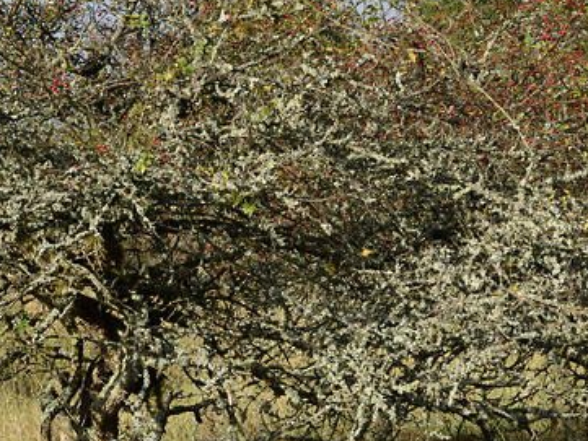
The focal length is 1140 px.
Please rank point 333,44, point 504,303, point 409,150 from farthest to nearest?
1. point 333,44
2. point 409,150
3. point 504,303

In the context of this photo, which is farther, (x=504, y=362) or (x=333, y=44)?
(x=333, y=44)

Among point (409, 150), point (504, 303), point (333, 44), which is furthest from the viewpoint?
point (333, 44)

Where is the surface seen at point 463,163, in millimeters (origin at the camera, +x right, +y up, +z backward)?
(641, 220, -4353)

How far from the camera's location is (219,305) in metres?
5.02

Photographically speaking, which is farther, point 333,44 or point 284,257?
point 333,44

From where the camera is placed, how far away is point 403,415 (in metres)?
4.00

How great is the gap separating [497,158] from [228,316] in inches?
53.5

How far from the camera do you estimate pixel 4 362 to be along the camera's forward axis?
4416 mm

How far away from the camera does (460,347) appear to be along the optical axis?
3835mm

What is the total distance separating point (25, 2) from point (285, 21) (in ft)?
4.10

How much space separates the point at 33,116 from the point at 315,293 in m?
1.20

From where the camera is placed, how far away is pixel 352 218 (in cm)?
437

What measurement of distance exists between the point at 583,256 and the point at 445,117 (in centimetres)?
221

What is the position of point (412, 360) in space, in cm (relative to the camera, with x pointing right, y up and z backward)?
(39, -46, -385)

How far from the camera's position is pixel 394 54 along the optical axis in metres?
6.14

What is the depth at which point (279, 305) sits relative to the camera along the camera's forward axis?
4118 mm

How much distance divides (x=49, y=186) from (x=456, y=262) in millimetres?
1511

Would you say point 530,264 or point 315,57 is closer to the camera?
point 530,264

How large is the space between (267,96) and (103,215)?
960mm

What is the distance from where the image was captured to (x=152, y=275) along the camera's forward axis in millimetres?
4381

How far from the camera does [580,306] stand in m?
3.54

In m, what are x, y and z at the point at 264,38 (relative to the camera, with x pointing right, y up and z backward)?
(-0.13, 0.78, -4.85)
